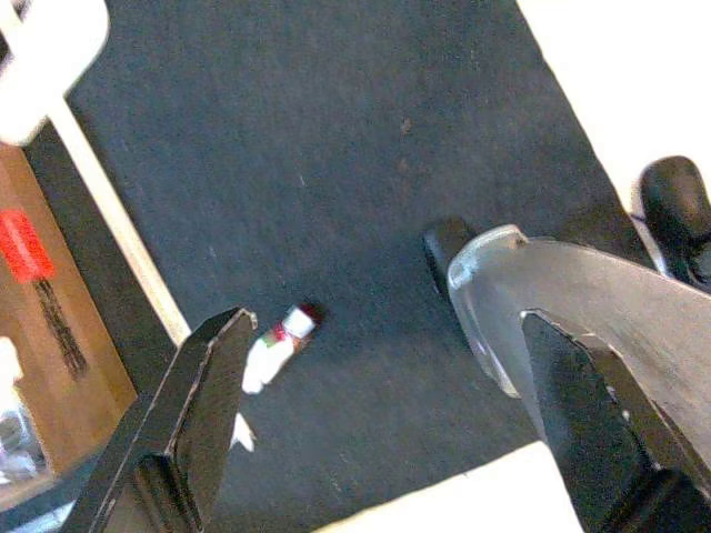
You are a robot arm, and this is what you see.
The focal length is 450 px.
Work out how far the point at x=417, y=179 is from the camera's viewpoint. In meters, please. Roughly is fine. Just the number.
0.62
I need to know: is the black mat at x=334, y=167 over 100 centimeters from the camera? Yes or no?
No
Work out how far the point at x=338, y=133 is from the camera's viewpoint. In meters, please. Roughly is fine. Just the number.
0.63
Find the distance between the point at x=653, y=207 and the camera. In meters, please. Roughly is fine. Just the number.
0.59
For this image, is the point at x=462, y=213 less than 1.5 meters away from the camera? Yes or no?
Yes
